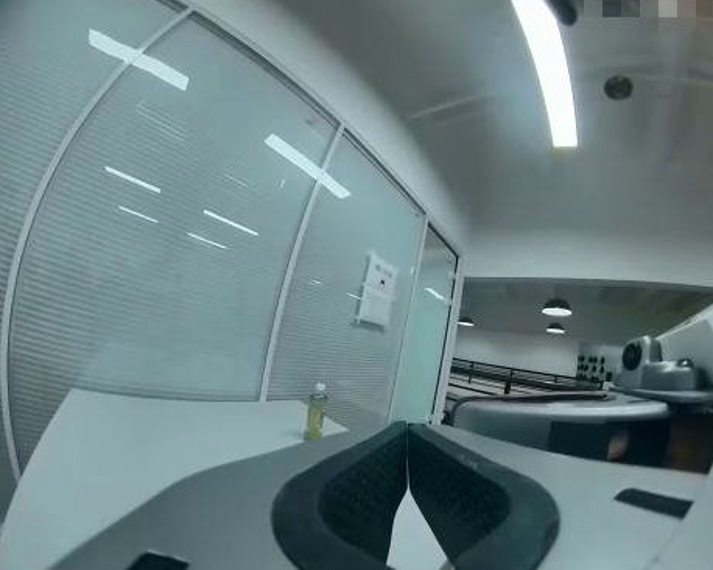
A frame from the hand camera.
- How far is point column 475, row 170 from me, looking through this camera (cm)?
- Approximately 254.7 centimetres.
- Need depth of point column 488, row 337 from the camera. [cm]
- 458.2 centimetres, roughly.
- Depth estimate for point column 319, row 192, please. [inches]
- 52.0 inches, roughly.
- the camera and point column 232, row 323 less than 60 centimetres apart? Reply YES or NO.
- NO.
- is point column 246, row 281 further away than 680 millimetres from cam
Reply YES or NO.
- YES.
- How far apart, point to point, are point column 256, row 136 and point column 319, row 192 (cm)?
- They're about 44.2 centimetres apart.
